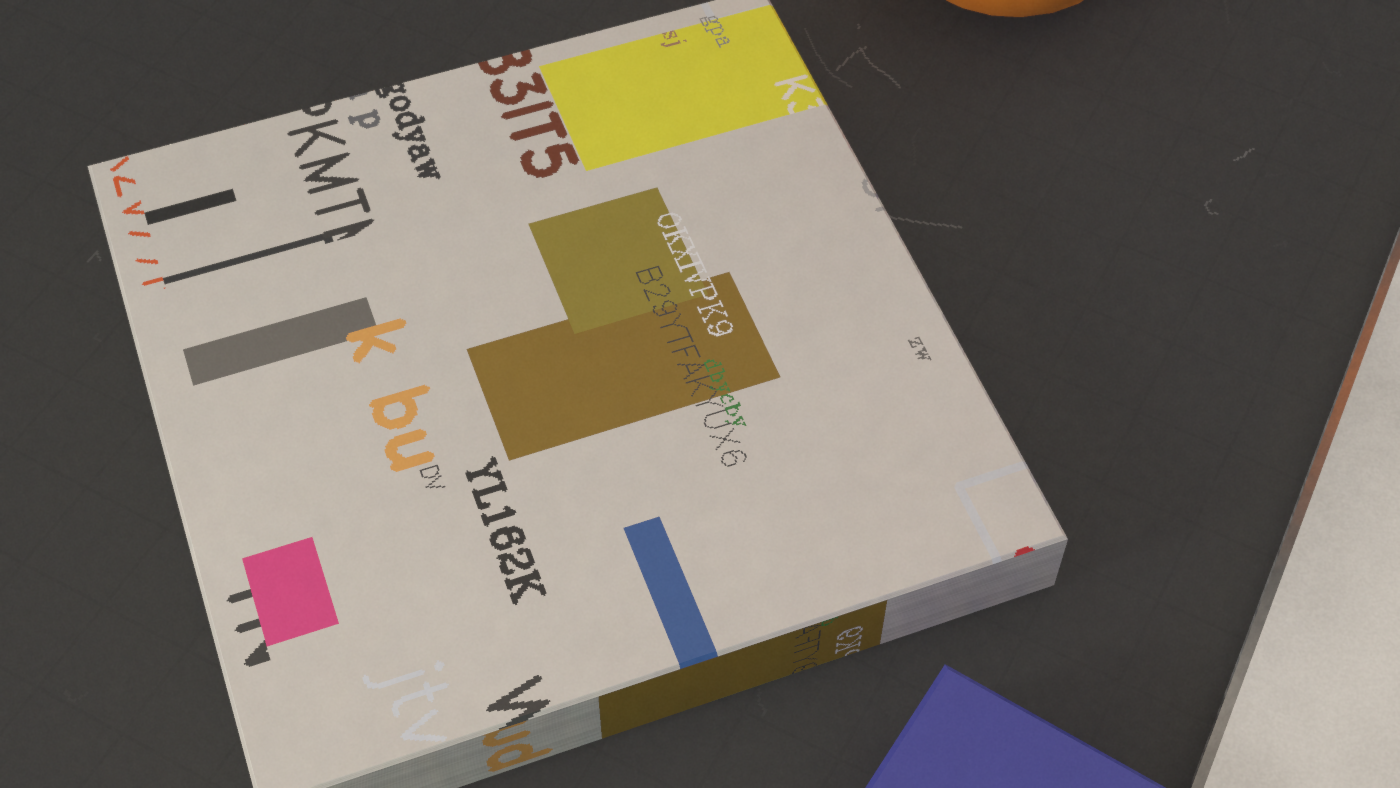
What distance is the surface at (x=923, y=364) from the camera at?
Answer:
42.4 centimetres.
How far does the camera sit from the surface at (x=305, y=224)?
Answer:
44.5 centimetres.
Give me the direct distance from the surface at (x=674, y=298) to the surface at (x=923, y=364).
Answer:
5.5 centimetres.
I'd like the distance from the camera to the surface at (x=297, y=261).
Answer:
43.9 centimetres.
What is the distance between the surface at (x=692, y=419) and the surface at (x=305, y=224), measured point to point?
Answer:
10.0 centimetres.
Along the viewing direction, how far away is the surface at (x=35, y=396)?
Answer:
44.3 centimetres.
